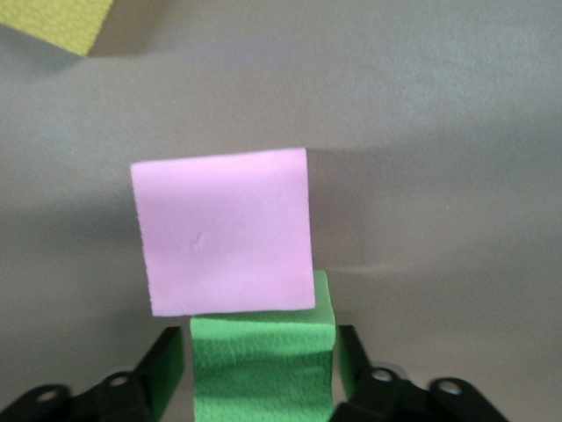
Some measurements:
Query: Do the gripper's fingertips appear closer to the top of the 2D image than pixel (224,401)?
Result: Yes.
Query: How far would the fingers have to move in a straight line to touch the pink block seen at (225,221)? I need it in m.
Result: roughly 0.076 meters
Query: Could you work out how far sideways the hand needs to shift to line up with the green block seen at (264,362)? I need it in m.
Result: About 0.004 meters right.
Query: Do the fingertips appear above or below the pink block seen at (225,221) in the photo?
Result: In the photo, the fingertips are below the pink block seen at (225,221).
